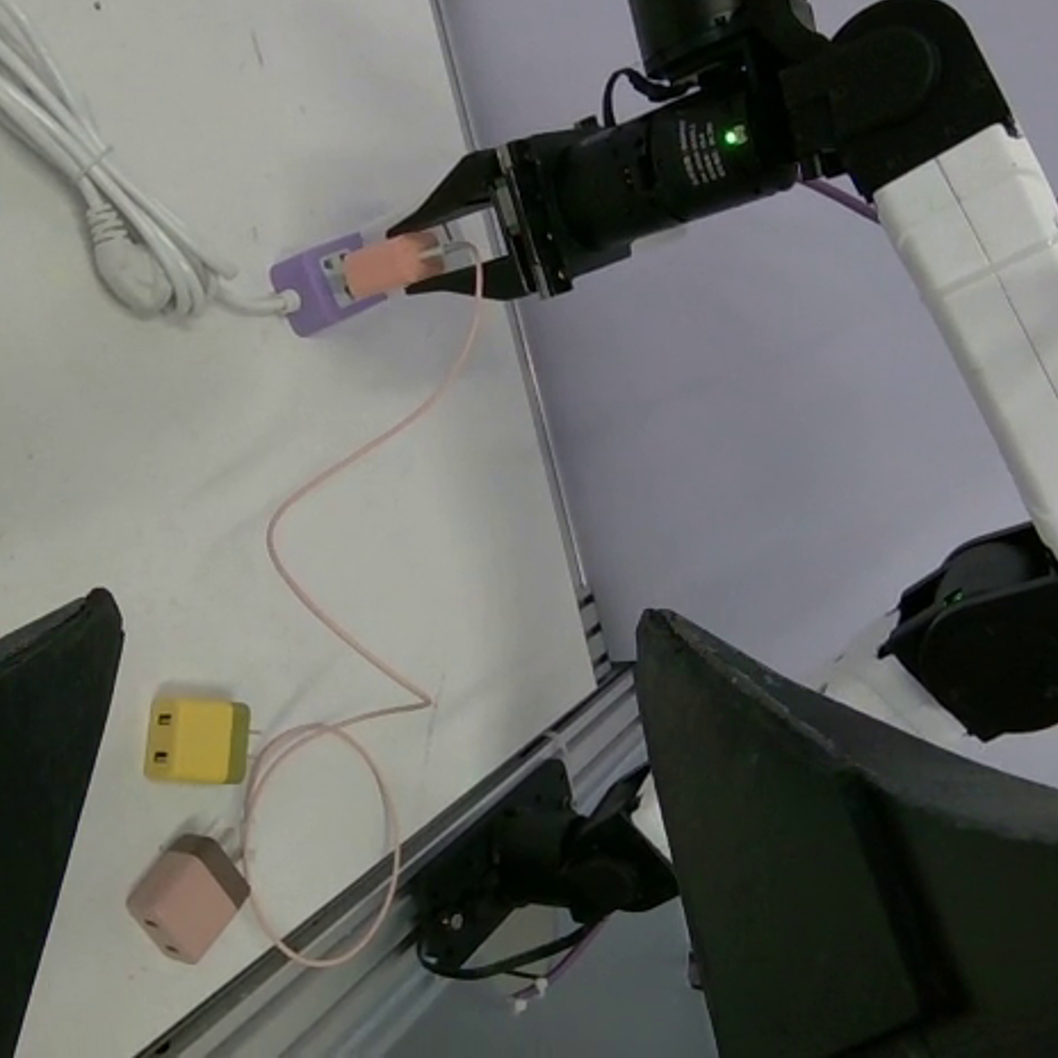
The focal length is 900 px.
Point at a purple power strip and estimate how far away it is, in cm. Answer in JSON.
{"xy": [302, 272], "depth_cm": 55.6}
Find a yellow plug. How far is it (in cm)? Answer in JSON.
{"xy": [194, 737], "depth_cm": 43.8}
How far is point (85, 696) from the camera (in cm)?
13.5
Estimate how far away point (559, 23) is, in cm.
79.7
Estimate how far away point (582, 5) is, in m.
0.782
